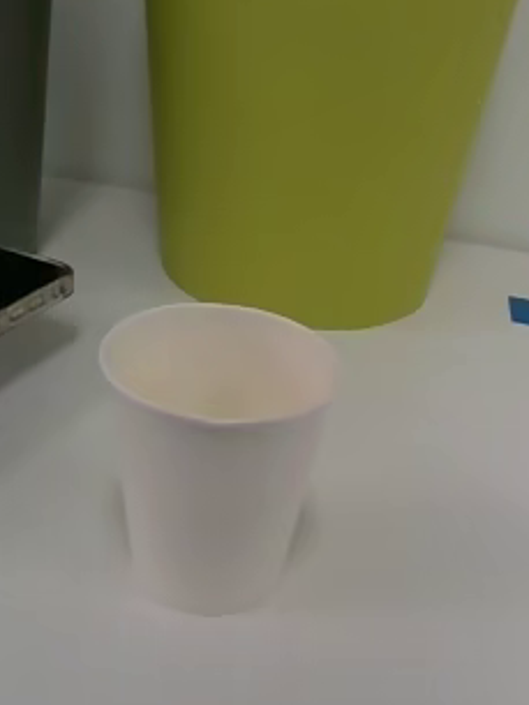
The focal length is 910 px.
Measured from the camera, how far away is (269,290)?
47.9 centimetres

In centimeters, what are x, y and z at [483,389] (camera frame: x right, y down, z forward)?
(11.0, 1.9, 44.9)

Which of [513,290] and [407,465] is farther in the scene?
[513,290]

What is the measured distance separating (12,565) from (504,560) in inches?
6.97

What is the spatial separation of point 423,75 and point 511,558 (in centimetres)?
22.4

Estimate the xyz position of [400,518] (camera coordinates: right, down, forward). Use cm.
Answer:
(5.3, 6.5, 34.8)

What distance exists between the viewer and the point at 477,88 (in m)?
0.455

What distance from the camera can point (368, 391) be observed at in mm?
435

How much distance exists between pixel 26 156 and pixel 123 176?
0.515ft

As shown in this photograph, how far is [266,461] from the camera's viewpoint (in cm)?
25.9

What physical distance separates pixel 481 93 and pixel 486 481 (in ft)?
0.670

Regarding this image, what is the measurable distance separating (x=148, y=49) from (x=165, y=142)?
4.3 cm

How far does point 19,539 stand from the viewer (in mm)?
320

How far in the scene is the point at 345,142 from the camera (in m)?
0.435

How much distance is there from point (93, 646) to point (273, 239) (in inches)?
9.56

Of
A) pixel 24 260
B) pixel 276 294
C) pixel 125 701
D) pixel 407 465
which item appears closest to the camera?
pixel 125 701

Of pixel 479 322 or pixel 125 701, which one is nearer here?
pixel 125 701

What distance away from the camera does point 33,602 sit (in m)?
0.293

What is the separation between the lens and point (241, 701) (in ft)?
0.862

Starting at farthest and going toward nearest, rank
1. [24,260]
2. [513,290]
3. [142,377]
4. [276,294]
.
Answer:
[513,290], [276,294], [24,260], [142,377]

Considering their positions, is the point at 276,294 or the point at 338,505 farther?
the point at 276,294

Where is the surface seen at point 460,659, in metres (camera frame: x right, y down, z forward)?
(0.064, 0.101, 0.285)

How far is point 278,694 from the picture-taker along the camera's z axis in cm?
26.6
